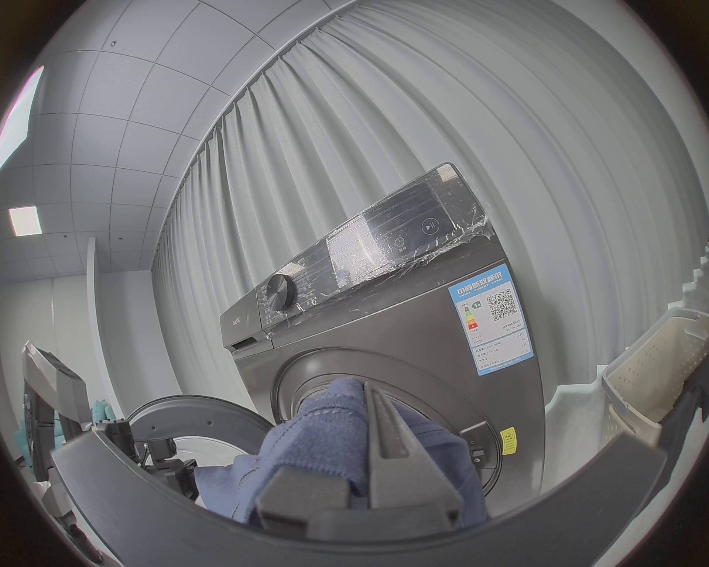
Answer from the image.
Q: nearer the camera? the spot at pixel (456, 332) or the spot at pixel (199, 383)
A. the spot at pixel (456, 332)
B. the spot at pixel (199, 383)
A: A. the spot at pixel (456, 332)
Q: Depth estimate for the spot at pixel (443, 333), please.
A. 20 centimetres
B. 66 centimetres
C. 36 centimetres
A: A. 20 centimetres
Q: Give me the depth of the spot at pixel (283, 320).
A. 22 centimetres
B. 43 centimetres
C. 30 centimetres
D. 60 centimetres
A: C. 30 centimetres
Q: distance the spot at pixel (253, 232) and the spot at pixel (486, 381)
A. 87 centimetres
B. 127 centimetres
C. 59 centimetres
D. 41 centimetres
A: B. 127 centimetres
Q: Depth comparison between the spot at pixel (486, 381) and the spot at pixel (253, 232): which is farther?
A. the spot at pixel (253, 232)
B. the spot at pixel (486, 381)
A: A. the spot at pixel (253, 232)
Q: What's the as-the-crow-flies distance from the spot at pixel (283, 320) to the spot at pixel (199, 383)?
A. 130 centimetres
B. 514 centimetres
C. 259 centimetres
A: C. 259 centimetres
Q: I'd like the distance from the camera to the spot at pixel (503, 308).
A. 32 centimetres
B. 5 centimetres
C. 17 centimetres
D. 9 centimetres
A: C. 17 centimetres
